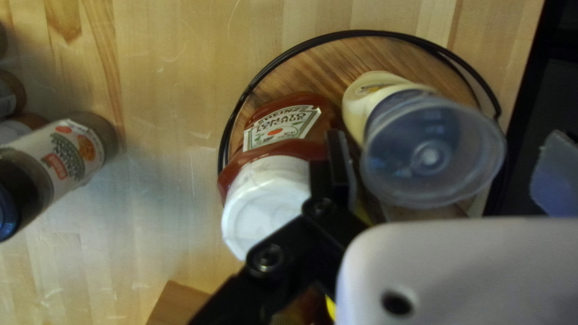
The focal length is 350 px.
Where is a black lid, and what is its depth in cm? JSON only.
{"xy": [0, 208], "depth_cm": 21.1}
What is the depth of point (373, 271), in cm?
8.0
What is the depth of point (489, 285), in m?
0.07
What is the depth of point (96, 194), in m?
0.35
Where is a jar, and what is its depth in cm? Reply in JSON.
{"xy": [38, 167], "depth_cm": 23.6}
